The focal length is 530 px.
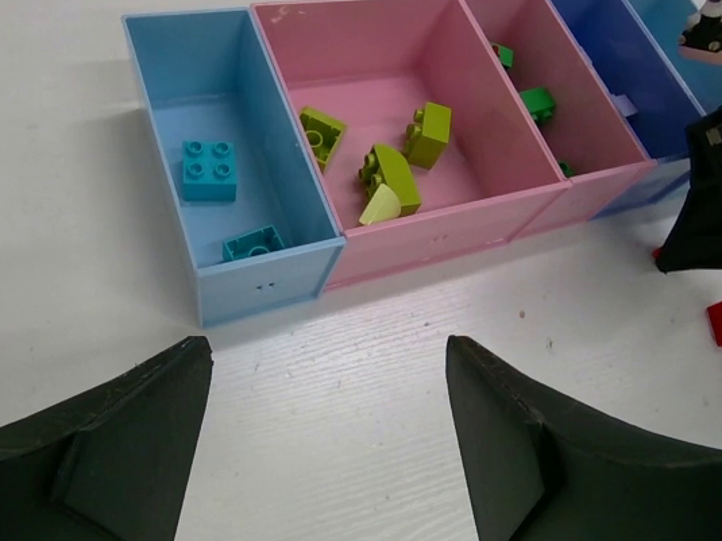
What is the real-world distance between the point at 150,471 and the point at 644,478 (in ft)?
0.29

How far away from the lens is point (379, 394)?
30.8 centimetres

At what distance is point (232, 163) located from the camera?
0.33 m

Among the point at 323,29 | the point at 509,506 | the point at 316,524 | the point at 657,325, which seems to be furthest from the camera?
the point at 657,325

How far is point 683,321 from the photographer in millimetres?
391

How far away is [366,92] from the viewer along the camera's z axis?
402 mm

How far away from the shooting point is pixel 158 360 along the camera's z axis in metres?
0.12

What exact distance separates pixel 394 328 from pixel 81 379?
179 mm

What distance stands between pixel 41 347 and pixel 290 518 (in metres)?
0.16

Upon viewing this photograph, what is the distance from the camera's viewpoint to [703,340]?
1.273 ft

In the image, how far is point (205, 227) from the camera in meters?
0.32

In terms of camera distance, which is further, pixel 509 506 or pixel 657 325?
pixel 657 325

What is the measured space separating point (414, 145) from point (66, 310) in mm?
240

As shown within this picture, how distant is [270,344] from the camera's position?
11.96 inches

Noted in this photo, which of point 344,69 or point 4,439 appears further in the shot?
point 344,69

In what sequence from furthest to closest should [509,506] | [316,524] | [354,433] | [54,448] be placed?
1. [354,433]
2. [316,524]
3. [509,506]
4. [54,448]

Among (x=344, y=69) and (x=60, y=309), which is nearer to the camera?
(x=60, y=309)

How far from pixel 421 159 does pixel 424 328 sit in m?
0.12

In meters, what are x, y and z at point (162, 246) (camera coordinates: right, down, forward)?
(-0.118, -0.014, 0.312)

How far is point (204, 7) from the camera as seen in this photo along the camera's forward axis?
40.2 centimetres

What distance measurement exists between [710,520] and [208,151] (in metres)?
0.32

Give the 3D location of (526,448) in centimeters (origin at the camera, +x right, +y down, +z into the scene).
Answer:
(2.6, 2.8, 8.2)

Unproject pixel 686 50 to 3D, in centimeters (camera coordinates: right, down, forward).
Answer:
(19.8, -13.4, 32.9)
